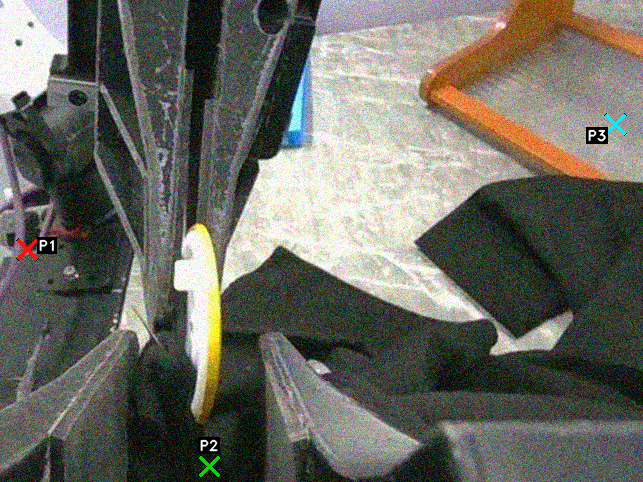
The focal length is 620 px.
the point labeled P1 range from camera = 54.9 centimetres
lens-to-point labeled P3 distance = 59.2 centimetres
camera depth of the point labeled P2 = 13.0 centimetres
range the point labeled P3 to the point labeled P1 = 54.3 centimetres
